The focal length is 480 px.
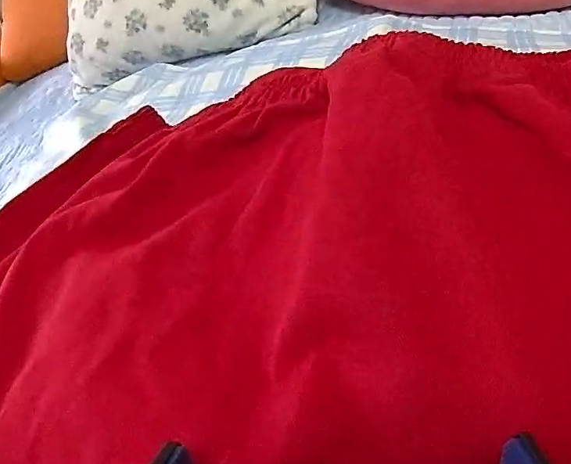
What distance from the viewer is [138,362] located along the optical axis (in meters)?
0.16

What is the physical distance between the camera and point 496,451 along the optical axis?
10.3 cm

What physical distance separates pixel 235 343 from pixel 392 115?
4.31 inches

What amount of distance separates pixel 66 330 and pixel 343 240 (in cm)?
12.1

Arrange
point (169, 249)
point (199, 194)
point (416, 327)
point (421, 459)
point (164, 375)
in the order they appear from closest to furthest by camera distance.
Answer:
point (421, 459)
point (416, 327)
point (164, 375)
point (169, 249)
point (199, 194)

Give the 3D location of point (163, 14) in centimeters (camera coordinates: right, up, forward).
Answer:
(-16.5, 28.8, 57.5)

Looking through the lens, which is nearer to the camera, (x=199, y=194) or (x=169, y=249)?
(x=169, y=249)

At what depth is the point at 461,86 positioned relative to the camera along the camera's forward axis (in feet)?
0.69

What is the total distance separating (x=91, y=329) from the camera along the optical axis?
181 mm

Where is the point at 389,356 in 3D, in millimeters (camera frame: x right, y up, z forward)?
(28, -34, 126)

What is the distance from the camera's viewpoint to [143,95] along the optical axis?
54.2 centimetres

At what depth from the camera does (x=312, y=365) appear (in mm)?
133

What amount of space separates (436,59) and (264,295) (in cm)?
14.8

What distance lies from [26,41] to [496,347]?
113.8 centimetres

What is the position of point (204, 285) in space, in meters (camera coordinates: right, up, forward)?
(-0.030, -0.020, 0.179)

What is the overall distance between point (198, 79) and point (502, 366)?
0.47 meters

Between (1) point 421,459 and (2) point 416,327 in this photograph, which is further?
(2) point 416,327

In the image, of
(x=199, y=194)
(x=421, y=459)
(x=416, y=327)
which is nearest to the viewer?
(x=421, y=459)

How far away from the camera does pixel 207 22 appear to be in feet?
1.88

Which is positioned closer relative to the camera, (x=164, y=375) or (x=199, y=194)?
(x=164, y=375)

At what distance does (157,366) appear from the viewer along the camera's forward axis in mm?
156

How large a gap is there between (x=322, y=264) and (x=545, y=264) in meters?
0.07

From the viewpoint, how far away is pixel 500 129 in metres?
0.19
